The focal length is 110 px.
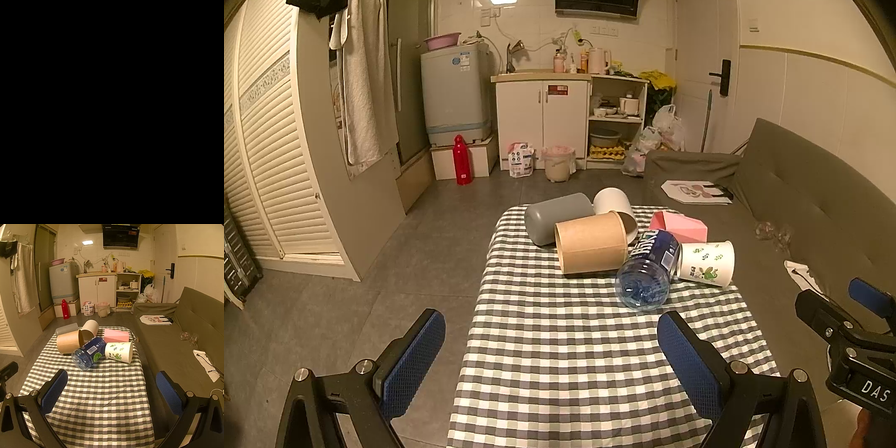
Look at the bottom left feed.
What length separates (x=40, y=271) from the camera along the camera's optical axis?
1.265 metres

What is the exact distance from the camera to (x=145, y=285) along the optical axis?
6.311 ft

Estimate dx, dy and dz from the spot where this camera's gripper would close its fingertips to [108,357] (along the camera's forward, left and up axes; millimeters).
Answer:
(218, 14, -29)

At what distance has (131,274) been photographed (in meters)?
1.894

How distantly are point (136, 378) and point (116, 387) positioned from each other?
0.069 m

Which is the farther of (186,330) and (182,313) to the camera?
(182,313)

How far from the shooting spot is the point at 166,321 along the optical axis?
41.90 inches

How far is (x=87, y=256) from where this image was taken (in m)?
1.792

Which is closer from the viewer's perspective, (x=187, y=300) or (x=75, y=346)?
(x=75, y=346)

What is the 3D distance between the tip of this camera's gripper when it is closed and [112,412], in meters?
0.160

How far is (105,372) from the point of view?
310 mm

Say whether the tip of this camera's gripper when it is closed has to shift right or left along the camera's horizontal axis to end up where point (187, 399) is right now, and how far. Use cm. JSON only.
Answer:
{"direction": "right", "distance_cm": 5.6}

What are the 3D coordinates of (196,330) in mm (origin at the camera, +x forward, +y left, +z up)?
(730, -757, 53)

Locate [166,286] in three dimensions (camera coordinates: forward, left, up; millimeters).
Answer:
(1464, -899, 822)

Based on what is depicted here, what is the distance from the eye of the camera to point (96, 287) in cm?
184.8

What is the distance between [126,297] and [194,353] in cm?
177.8

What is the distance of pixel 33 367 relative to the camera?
306 mm

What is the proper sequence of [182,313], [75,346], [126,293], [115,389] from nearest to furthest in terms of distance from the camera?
[115,389]
[75,346]
[182,313]
[126,293]

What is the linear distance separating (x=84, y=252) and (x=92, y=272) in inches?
21.84

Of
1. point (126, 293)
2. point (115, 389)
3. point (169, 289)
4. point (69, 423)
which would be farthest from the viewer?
point (126, 293)

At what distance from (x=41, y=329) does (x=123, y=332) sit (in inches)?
63.40

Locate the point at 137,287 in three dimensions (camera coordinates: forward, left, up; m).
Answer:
(1.992, -0.514, 1.005)

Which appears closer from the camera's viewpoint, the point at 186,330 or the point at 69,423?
the point at 69,423

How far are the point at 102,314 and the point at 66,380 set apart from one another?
1834 mm

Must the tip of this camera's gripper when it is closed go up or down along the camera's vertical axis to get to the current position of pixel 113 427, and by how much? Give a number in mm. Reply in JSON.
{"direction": "down", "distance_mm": 162}

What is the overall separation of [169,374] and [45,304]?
2082 millimetres

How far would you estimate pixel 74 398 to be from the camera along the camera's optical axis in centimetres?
23.4
